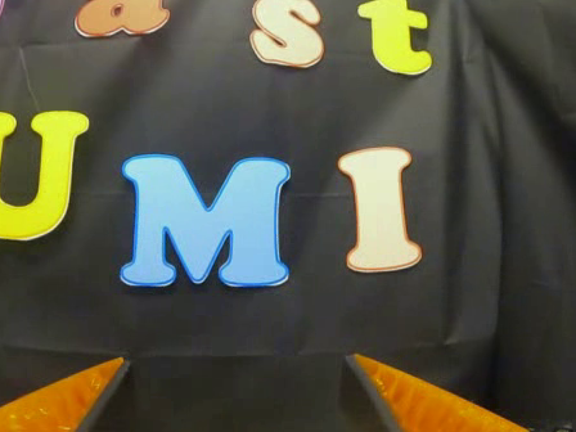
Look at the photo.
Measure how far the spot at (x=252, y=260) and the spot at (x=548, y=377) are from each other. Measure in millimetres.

655 millimetres.

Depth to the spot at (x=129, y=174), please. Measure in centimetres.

74.7 centimetres.

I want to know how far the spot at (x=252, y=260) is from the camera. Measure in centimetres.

77.7 centimetres.

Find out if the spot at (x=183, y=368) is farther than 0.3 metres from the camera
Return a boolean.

True

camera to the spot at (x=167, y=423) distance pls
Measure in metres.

0.705 metres.

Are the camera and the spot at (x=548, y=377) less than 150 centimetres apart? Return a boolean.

True

